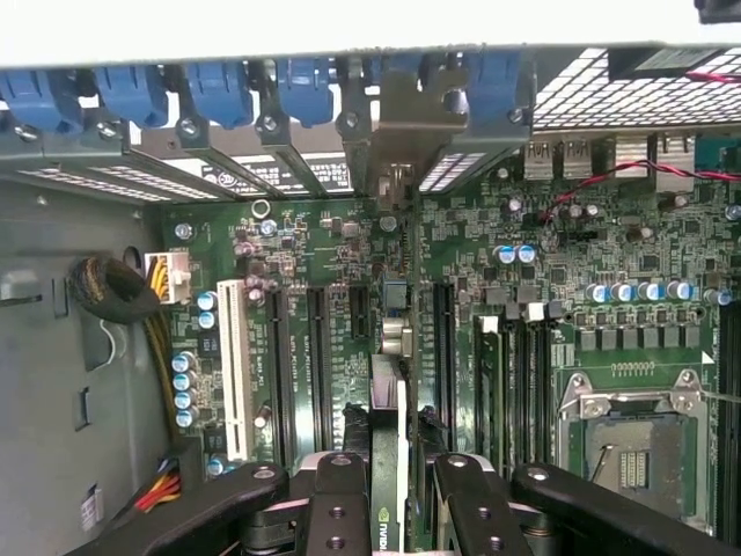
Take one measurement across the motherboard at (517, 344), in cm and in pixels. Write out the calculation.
Real size ~ 27.1 cm
Edges: (174, 361), (720, 334)
Apparent size = sqrt((720 - 174)**2 + (361 - 334)**2) = 547 px
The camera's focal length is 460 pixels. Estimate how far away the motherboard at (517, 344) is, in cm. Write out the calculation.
Depth = focal length * real size / apparent size = 460 * 27.1 / 547 = 22.8 cm
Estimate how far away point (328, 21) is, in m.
0.070
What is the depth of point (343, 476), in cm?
9.9
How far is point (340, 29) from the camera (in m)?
0.070
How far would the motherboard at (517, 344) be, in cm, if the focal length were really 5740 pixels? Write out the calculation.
Depth = focal length * real size / apparent size = 5740 * 27.1 / 547 = 284.4 cm
